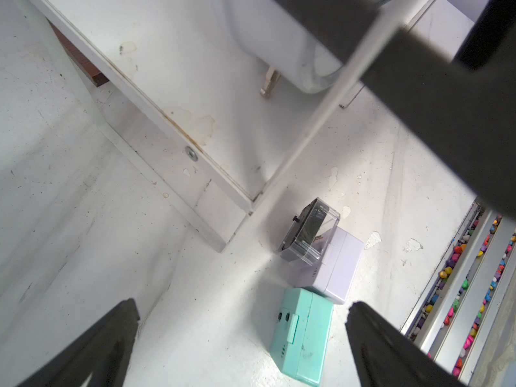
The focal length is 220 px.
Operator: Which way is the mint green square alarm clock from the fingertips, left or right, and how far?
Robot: Right by 4.2 centimetres.
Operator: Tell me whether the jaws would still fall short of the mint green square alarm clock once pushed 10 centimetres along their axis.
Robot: No.
